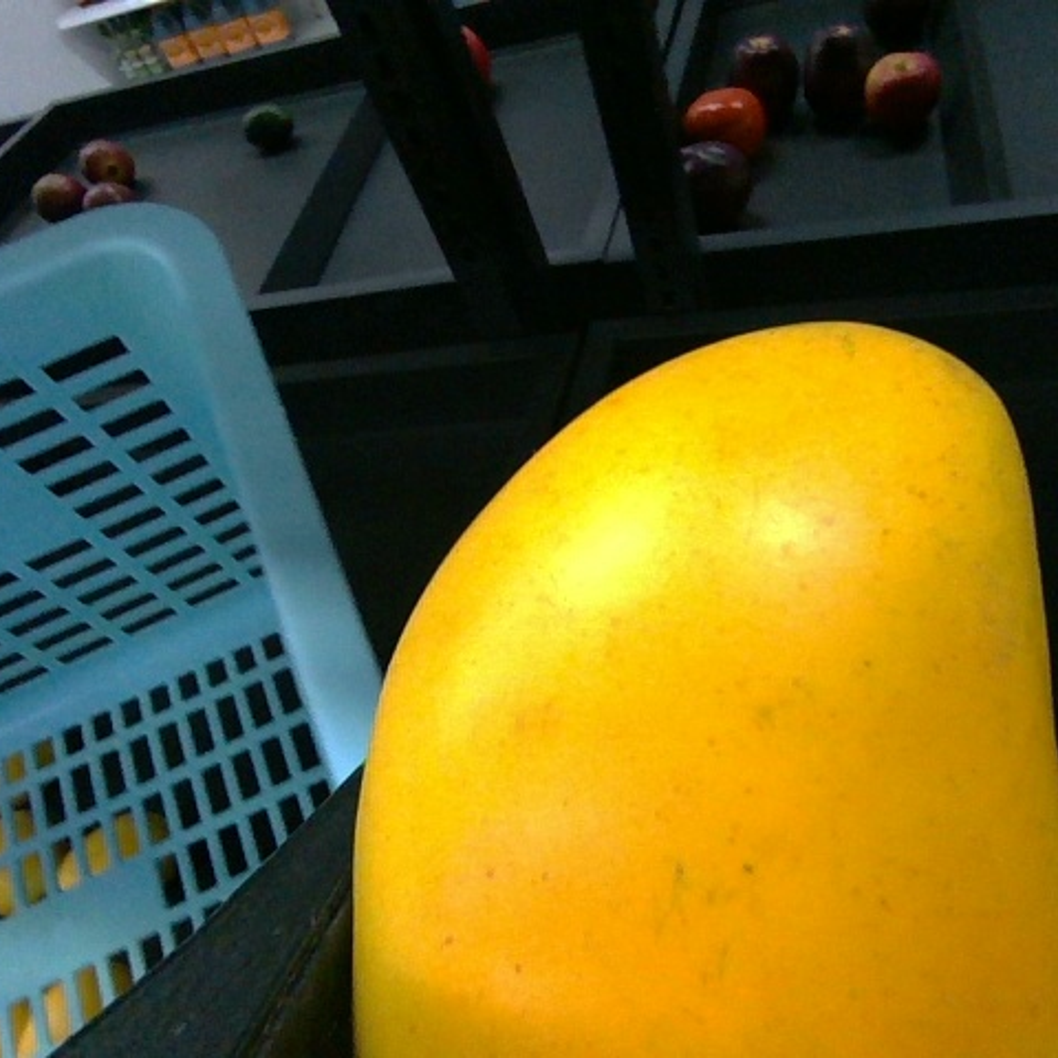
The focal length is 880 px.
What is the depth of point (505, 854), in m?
0.06
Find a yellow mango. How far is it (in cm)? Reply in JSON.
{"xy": [713, 792], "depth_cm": 5.9}
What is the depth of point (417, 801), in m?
0.07
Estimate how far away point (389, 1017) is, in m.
0.06
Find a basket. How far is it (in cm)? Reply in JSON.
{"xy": [139, 677], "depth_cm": 36.9}
